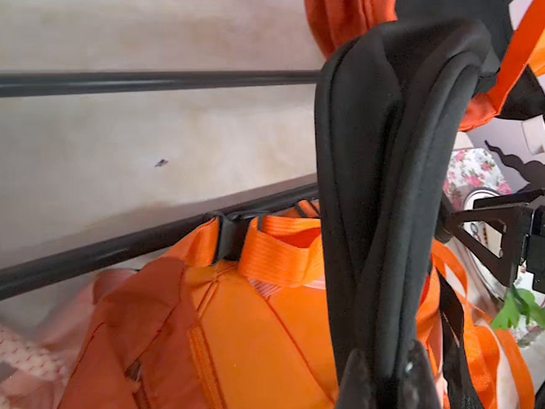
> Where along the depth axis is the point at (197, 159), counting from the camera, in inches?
The depth is 18.4 in.
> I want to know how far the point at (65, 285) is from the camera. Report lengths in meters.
Depth: 0.370 m.
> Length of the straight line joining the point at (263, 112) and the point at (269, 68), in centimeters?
Best guess: 8.0 cm.
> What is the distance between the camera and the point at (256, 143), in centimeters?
I'd say 51.0 cm.
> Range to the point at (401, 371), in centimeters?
The depth is 8.2 cm.
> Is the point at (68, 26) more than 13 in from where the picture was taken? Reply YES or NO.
YES
